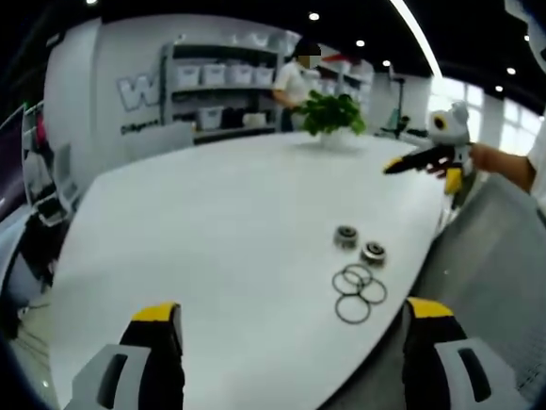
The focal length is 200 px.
> Report the point-to-point distance between the spot at (227, 97) and the spot at (184, 167). In centimeters, please.
Roughly 231.9 centimetres.
> Find the distance between the spot at (227, 97) and the camera. In centimeters, please.
254.0 centimetres, roughly.
> For the log: distance between the spot at (355, 74) and the spot at (215, 108) (centimeters)?
It's about 305.0 centimetres.
> How far away does the spot at (144, 188) sit from the point where this was shot (centimeters)?
54.4 centimetres.
> The spot at (164, 157) is how far from the camera (centimeters)?
I'd estimate 90.7 centimetres.
> Give the depth of the spot at (153, 172) relative to the camera. In centimeters, please.
About 68.8 centimetres from the camera.
> Guess how far the spot at (355, 74) is from the lens. In centimeters, please.
That's 328.5 centimetres.
> Which is the closer of the two, the spot at (215, 108) or the spot at (184, 167)?
The spot at (184, 167).
